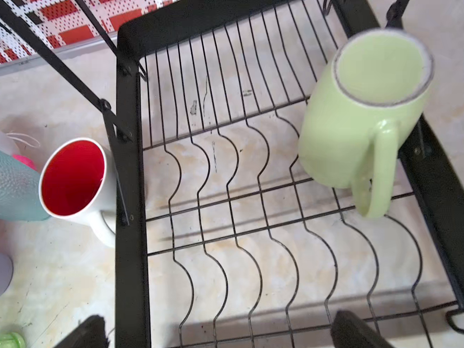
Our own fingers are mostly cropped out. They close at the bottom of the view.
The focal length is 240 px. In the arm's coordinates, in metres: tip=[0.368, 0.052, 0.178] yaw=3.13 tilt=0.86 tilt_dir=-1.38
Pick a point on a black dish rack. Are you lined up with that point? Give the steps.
Black dish rack: pixel (462, 212)
Spot straight below the gripper: (255, 314)
Offset right in the image ≈ 0.163 m
Offset up in the image ≈ 0.071 m
Image right, in the arm's axes = (cos(yaw), sin(yaw)) = (cos(3.13), sin(3.13)) = (-1.000, 0.012)
Image up, in the arm's axes = (-sin(yaw), cos(yaw)) = (-0.012, -1.000)
Move = offset right × image right + offset up × image up = 0.163 × (-1.000, 0.012) + 0.071 × (-0.012, -1.000) = (-0.164, -0.069) m
New position = tip + move = (0.368, 0.052) + (-0.164, -0.069) = (0.204, -0.017) m
Length of the move = √((-0.164)² + (-0.069)²) = 0.178 m
Lined up (within 0.02 m)? 0.178 ≥ 0.02, so no
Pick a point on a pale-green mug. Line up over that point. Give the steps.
Pale-green mug: pixel (364, 113)
Spot straight below the gripper: (255, 314)
Offset right in the image ≈ 0.086 m
Offset up in the image ≈ 0.117 m
Image right, in the arm's axes = (cos(yaw), sin(yaw)) = (cos(3.13), sin(3.13)) = (-1.000, 0.012)
Image up, in the arm's axes = (-sin(yaw), cos(yaw)) = (-0.012, -1.000)
Move = offset right × image right + offset up × image up = 0.086 × (-1.000, 0.012) + 0.117 × (-0.012, -1.000) = (-0.087, -0.116) m
New position = tip + move = (0.368, 0.052) + (-0.087, -0.116) = (0.281, -0.064) m
Length of the move = √((-0.087)² + (-0.116)²) = 0.145 m
Lined up before the move (within 0.02 m)? 0.145 ≥ 0.02, so no
